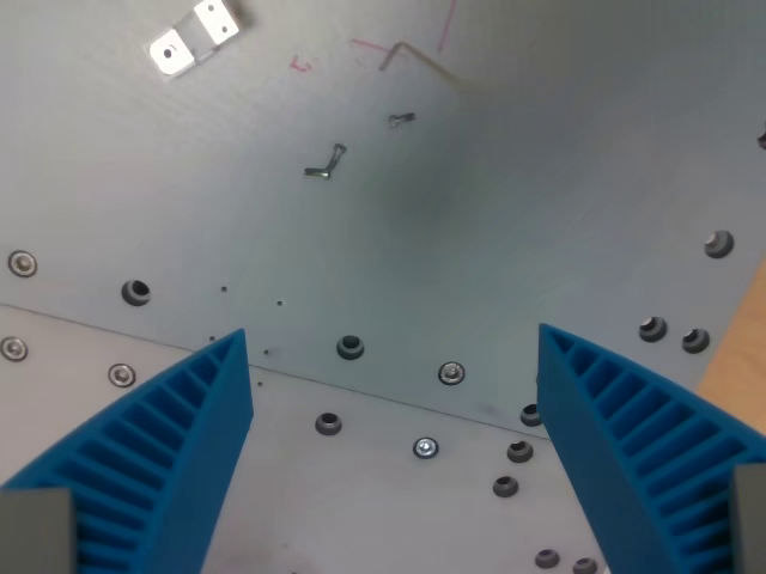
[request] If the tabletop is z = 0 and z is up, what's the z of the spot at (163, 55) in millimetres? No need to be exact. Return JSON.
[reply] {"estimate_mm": 16}
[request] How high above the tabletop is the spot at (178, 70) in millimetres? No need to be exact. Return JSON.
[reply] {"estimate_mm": 16}
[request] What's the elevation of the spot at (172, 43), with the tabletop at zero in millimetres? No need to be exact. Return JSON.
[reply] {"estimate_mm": 17}
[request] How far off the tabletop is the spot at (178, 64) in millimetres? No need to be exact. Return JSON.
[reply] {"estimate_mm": 17}
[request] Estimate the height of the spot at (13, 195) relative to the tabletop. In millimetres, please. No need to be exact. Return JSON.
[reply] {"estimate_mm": 0}
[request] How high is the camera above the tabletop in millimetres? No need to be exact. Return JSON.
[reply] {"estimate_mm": 429}
